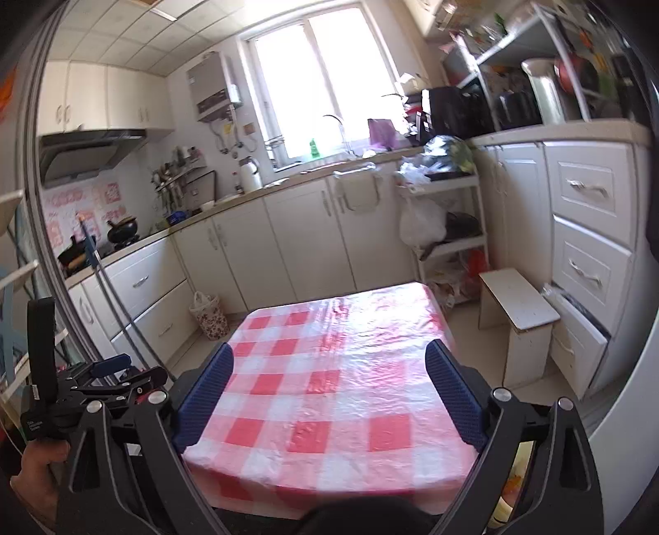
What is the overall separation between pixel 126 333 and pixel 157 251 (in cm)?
82.8

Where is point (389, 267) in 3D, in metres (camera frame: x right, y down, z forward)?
(0.334, -0.052, 1.348)

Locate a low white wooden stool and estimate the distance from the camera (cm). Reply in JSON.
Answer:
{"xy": [517, 302], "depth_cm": 64.1}

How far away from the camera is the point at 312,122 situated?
1658mm

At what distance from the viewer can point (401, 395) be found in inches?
12.86

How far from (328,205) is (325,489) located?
4.041 feet

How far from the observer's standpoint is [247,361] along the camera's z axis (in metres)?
0.507

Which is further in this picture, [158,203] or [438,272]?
[158,203]

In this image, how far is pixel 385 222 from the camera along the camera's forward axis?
1.248m

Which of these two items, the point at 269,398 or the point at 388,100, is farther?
the point at 388,100

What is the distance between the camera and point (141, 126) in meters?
1.265

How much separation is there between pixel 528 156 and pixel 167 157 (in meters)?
2.463

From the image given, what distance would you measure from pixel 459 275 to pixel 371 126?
1.048 meters

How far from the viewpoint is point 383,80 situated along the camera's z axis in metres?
1.428

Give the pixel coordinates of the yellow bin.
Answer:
[513, 485]

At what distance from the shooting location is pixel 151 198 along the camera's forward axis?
174.3cm

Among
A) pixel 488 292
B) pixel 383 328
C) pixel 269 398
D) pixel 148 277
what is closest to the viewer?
pixel 269 398

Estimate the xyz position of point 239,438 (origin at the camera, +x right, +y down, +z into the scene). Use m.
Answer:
(-0.135, 0.247, 0.312)

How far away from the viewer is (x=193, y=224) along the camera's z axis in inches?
55.94
